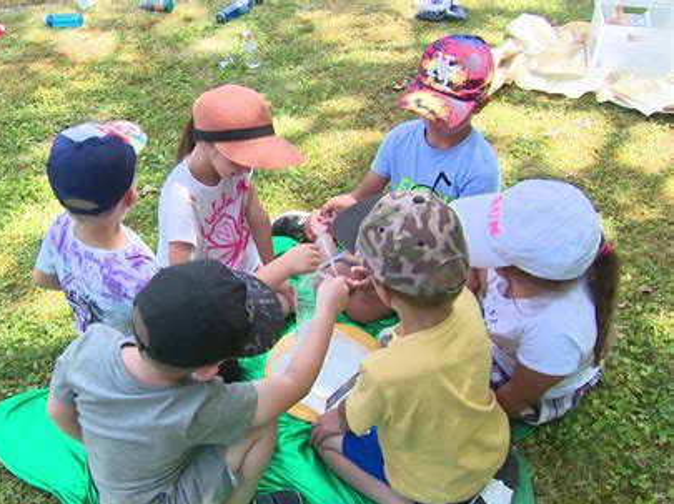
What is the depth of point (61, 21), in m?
6.016
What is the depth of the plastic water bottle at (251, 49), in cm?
545.3
